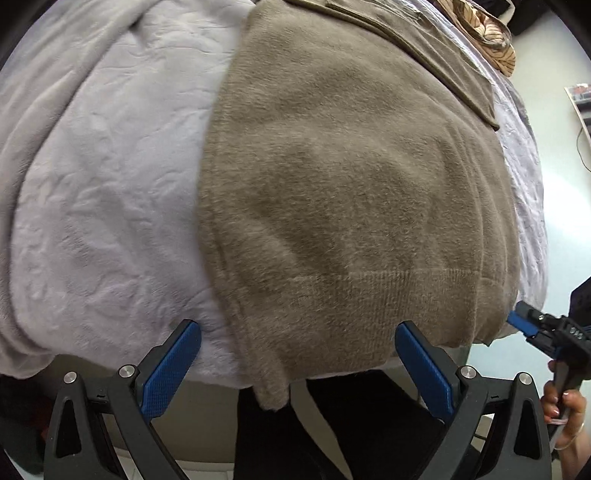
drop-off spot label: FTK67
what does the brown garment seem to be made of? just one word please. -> knit
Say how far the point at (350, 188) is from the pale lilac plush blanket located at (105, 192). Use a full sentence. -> A string stretched from the point at (350, 188) to the pale lilac plush blanket located at (105, 192) would measure 0.145m.
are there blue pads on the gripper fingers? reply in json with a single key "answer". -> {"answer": "yes"}
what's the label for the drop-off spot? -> the drop-off spot is labelled FTK67.
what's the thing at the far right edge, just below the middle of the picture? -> it's another black gripper with a blue pad, with a person's hand by it.
